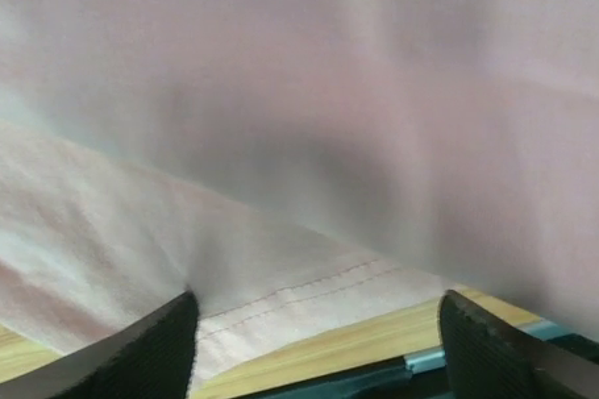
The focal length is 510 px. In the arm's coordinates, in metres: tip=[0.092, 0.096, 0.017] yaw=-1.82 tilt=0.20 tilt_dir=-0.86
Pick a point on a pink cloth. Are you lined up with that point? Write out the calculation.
Pink cloth: at (225, 112)
Where the gripper would land: (317, 294)
Gap right in the picture ~ -0.020 m
Gap up in the picture ~ 0.061 m
Picture right, in the arm's axes = (cos(yaw), sin(yaw)) = (cos(-1.82), sin(-1.82)) = (-0.247, -0.969)
Picture up, in the arm's axes = (-sin(yaw), cos(yaw)) = (0.969, -0.247)
Move = gap right * picture right + gap up * picture up = -0.020 * (-0.247, -0.969) + 0.061 * (0.969, -0.247) = (0.064, 0.004) m
Goal = tip + move = (0.092, 0.096) + (0.064, 0.004) = (0.156, 0.100) m
Distance to move = sqrt(0.064**2 + 0.004**2) = 0.064 m
Lined up (within 0.02 m)? 0.064 >= 0.02, so no
